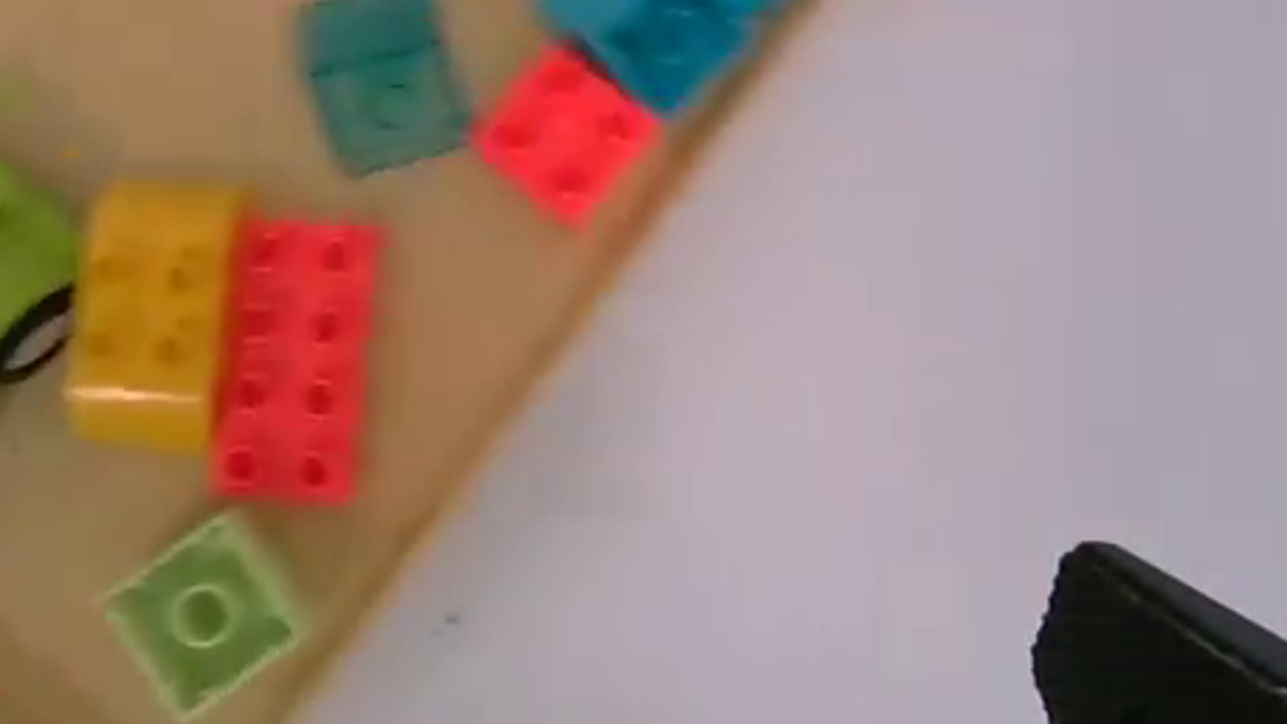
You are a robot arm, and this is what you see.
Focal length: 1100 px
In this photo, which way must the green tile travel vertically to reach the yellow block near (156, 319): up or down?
up
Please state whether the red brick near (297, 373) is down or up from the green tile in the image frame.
up
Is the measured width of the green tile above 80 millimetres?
nope
